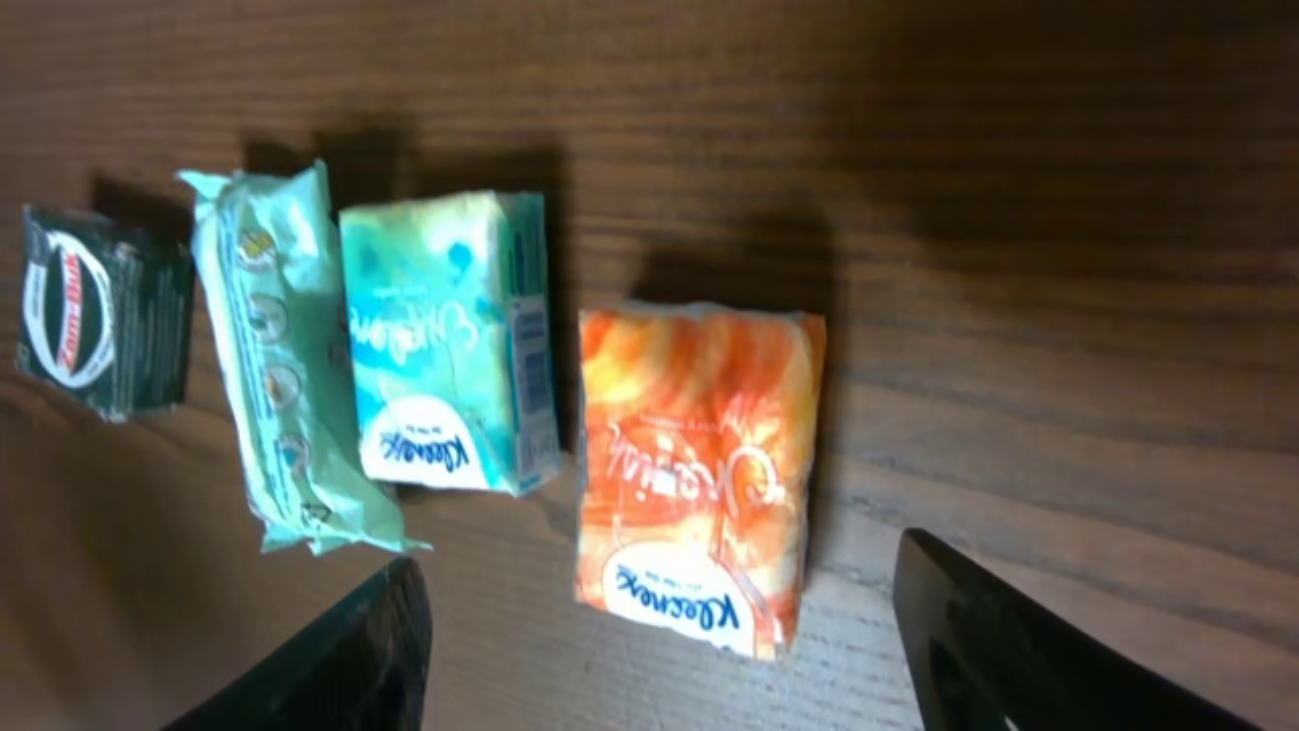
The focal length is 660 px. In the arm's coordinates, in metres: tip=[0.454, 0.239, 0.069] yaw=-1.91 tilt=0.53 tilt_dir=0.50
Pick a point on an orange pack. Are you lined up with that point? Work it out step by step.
Orange pack: at (701, 372)
Spot straight below the gripper: (727, 519)
Gap right in the image ≈ -0.006 m
Gap up in the image ≈ 0.030 m
Image right, in the arm's axes = (cos(yaw), sin(yaw)) = (cos(-1.91), sin(-1.91)) = (-0.333, -0.943)
Image up, in the arm's axes = (-sin(yaw), cos(yaw)) = (0.943, -0.333)
Move = gap right · image right + gap up · image up = -0.006 · (-0.333, -0.943) + 0.030 · (0.943, -0.333) = (0.030, -0.004) m
New position = tip + move = (0.454, 0.239) + (0.030, -0.004) = (0.484, 0.235) m
Distance to move = √(0.030² + (-0.004)²) = 0.030 m
Lined up (within 0.02 m)? 0.030 ≥ 0.02, so no
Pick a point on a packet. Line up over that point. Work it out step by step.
Packet: at (264, 230)
Spot straight below the gripper: (727, 519)
Gap right in the image ≈ -0.120 m
Gap up in the image ≈ 0.061 m
Image right, in the arm's axes = (cos(yaw), sin(yaw)) = (cos(-1.91), sin(-1.91)) = (-0.333, -0.943)
Image up, in the arm's axes = (-sin(yaw), cos(yaw)) = (0.943, -0.333)
Move = gap right · image right + gap up · image up = -0.120 · (-0.333, -0.943) + 0.061 · (0.943, -0.333) = (0.097, 0.093) m
New position = tip + move = (0.454, 0.239) + (0.097, 0.093) = (0.551, 0.332) m
Distance to move = √(0.097² + 0.093²) = 0.134 m
Already lined up (within 0.02 m)? 0.134 ≥ 0.02, so no
